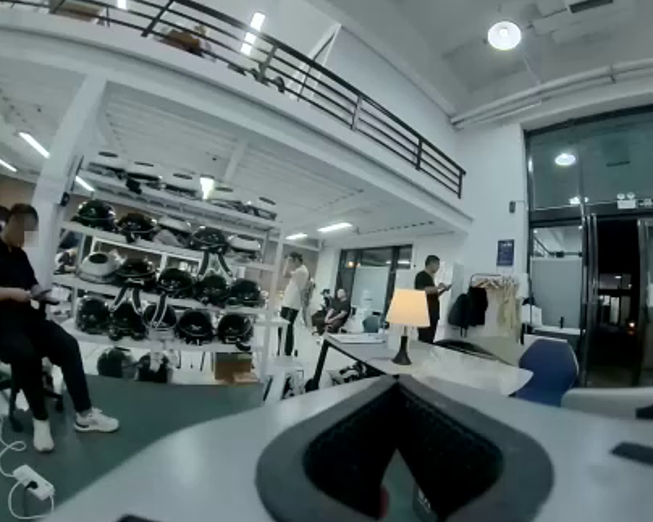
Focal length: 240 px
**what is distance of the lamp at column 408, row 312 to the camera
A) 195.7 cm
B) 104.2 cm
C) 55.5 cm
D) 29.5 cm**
B

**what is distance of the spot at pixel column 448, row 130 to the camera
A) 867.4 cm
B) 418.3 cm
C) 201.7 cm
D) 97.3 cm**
B

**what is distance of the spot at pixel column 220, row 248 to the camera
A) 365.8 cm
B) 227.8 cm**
B

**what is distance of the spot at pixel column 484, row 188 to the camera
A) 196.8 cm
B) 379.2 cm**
B

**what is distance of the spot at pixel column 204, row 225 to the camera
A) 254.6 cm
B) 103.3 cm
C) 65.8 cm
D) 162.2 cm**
A

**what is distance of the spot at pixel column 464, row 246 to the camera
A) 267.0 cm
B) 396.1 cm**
B

